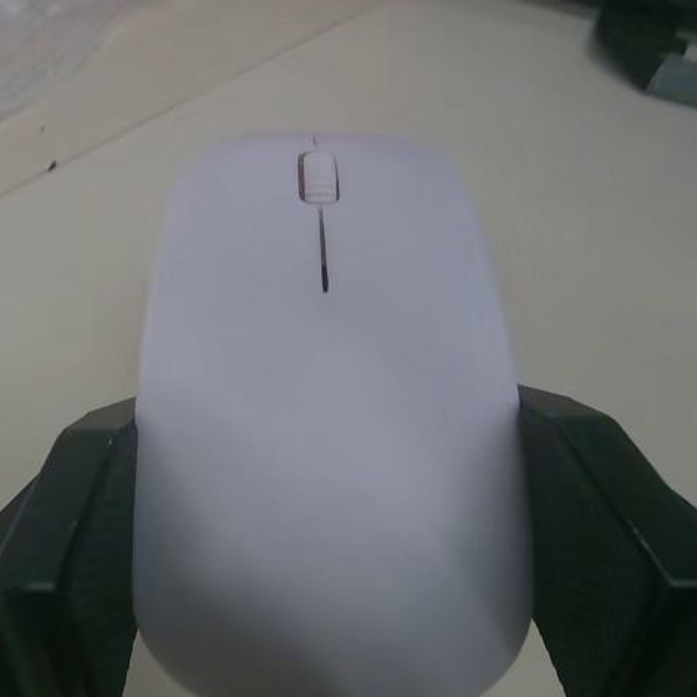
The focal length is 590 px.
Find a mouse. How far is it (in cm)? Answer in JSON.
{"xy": [332, 522], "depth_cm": 7.5}
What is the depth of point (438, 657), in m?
0.073
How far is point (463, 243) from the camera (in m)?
0.102
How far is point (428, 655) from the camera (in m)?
0.072
